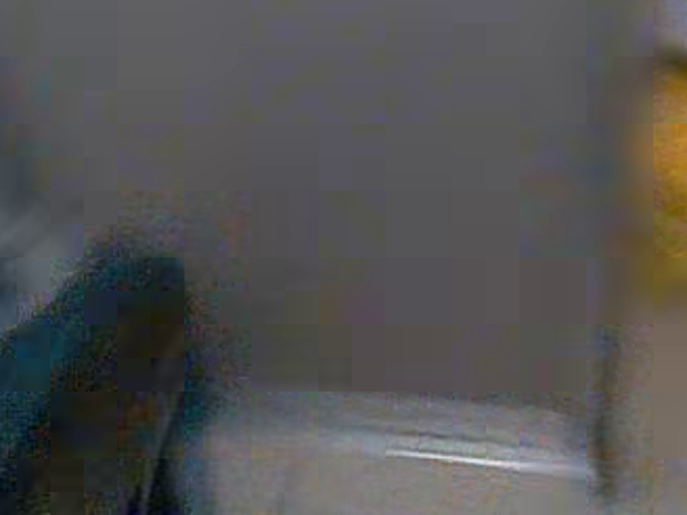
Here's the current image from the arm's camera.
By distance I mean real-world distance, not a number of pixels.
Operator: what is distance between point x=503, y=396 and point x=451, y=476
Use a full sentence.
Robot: Taking depth into account, point x=503, y=396 and point x=451, y=476 are 11.0 centimetres apart.
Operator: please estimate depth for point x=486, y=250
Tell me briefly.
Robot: In camera coordinates, point x=486, y=250 has a depth of 83.0 centimetres.
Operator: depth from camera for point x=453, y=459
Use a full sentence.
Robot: From the viewpoint of this photo, point x=453, y=459 is 99.1 centimetres away.
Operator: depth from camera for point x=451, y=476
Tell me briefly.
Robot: The camera is separated from point x=451, y=476 by 97.8 centimetres.
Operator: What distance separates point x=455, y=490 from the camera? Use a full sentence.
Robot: In this image, the depth of point x=455, y=490 is roughly 96.3 centimetres.
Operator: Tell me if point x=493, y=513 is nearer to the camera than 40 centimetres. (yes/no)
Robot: no
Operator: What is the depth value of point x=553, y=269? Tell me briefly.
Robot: From the lens, point x=553, y=269 is about 82.5 centimetres away.
